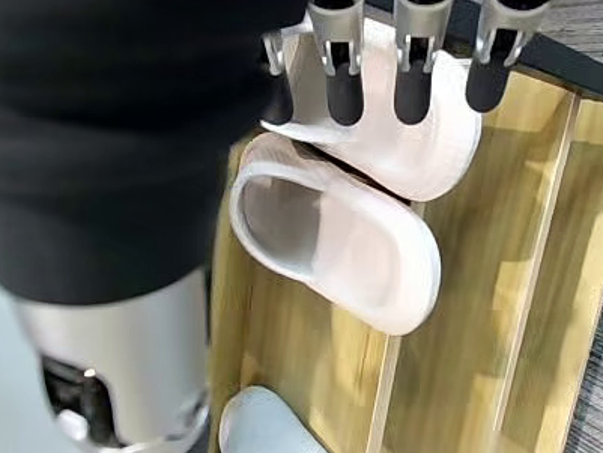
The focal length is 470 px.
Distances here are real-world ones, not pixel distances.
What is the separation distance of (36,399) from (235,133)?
463 millimetres

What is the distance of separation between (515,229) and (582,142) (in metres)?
0.187

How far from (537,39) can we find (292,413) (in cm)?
33.9

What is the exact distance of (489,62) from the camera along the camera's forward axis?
5.49 inches

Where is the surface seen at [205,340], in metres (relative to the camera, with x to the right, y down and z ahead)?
(-0.013, 0.015, 0.065)

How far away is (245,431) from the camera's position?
1.301 ft

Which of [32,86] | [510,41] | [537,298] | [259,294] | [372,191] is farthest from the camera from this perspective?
[537,298]

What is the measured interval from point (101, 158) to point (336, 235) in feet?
0.930

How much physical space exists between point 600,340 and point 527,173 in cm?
33.4

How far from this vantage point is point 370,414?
1.112 feet

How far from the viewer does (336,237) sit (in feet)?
1.063

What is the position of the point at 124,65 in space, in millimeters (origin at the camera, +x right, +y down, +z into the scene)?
(-16, -14, 42)

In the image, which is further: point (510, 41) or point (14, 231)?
point (510, 41)

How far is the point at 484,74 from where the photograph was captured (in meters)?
0.148

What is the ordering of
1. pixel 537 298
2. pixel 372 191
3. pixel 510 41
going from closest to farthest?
pixel 510 41 < pixel 372 191 < pixel 537 298

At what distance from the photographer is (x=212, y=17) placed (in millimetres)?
46

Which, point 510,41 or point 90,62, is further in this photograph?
point 510,41

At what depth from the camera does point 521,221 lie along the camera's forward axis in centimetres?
41.2

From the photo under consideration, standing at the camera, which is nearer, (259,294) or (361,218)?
(361,218)

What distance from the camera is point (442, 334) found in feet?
1.583

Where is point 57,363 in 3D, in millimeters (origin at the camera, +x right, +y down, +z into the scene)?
(-27, 15, 54)

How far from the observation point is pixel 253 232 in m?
0.340

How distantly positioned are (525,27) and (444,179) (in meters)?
0.149
